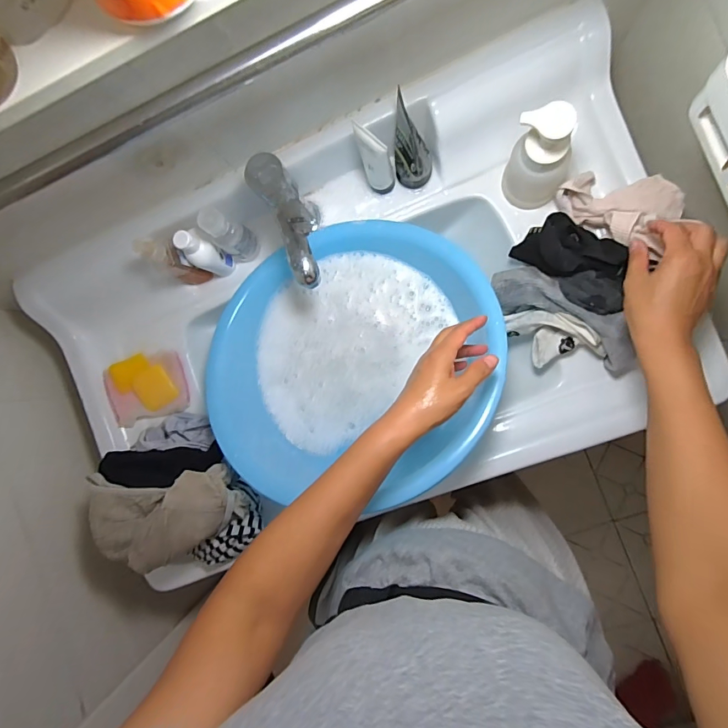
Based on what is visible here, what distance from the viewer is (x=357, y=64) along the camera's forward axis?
48.7 cm

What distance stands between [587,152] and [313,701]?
627mm

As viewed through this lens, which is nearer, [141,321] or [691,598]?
[691,598]

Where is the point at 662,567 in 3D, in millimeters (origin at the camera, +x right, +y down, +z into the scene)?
(235, 160, 341)

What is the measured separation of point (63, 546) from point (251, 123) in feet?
2.039

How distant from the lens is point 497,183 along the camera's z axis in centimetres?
57.3

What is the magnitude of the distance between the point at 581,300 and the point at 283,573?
1.402 ft

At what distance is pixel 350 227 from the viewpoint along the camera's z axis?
598 millimetres

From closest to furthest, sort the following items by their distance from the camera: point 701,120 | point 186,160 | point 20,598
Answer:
1. point 701,120
2. point 186,160
3. point 20,598

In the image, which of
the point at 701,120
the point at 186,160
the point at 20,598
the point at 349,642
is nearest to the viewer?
the point at 349,642

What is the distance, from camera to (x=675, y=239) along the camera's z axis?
1.348 feet

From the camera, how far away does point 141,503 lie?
54.3 cm

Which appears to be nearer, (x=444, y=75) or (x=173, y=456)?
(x=444, y=75)

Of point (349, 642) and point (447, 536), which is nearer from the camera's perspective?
point (349, 642)

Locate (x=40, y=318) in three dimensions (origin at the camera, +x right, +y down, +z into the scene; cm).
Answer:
(-46.2, -6.5, 62.1)

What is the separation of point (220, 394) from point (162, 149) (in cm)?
29.4

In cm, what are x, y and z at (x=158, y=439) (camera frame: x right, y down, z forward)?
(-29.5, 10.9, 62.4)

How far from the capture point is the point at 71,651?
59.2 cm

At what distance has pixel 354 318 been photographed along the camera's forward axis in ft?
2.021

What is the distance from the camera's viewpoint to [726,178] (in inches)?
14.92

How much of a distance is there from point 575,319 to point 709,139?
0.673 feet

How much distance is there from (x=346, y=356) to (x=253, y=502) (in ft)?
0.793

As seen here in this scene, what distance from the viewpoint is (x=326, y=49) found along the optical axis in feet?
1.514
